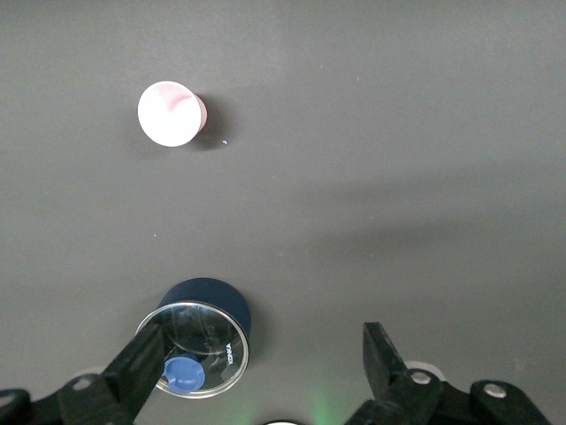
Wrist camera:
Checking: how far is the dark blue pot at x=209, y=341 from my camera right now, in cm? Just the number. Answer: 52.8
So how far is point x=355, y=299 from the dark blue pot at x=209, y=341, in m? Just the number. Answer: 0.246
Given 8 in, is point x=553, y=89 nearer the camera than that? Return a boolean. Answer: False
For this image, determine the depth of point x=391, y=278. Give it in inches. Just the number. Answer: 22.3
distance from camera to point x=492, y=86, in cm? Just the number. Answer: 47.6
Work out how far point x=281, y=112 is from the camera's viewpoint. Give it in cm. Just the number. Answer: 48.7
